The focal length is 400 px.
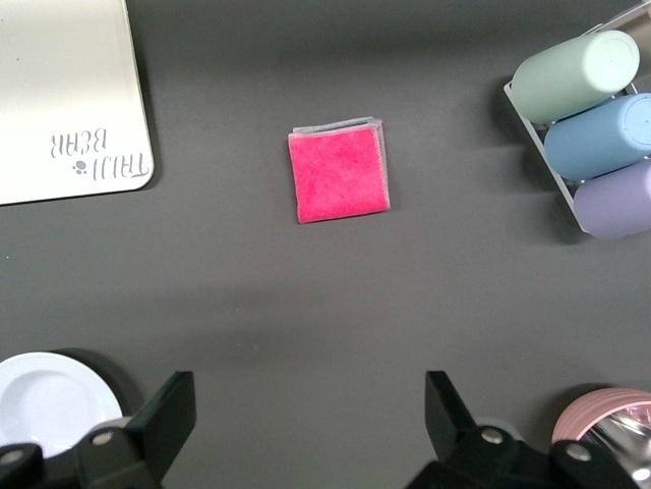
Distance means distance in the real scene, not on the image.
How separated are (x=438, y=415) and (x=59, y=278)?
61.6 centimetres

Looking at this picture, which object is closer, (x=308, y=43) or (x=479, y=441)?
(x=479, y=441)

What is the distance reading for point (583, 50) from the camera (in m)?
0.36

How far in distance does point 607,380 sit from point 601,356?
0.04m

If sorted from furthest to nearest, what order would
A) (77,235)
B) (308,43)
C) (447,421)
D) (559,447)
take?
(77,235), (308,43), (447,421), (559,447)

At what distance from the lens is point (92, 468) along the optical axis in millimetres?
93

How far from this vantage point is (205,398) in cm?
59.1

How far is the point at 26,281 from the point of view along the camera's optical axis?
1.882 feet

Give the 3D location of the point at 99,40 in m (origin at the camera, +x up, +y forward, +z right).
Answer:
(0.269, 0.511, -0.301)

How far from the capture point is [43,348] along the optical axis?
590mm

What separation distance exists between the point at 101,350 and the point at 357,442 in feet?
1.34

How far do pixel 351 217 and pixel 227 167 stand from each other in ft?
0.59

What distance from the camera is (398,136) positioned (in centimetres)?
51.6

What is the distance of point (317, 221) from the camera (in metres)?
0.54

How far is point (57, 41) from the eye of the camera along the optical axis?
0.51 meters

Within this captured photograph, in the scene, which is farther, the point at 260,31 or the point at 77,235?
the point at 77,235

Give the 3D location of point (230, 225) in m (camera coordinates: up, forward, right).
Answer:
(0.028, 0.545, -0.136)

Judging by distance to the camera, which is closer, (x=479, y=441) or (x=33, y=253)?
(x=479, y=441)

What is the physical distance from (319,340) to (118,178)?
0.36 metres

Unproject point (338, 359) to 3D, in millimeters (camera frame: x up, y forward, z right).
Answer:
(-164, 571, 14)

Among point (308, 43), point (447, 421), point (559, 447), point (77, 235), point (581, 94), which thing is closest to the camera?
point (559, 447)

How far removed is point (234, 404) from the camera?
0.59 meters

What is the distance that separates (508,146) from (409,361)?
1.061 feet
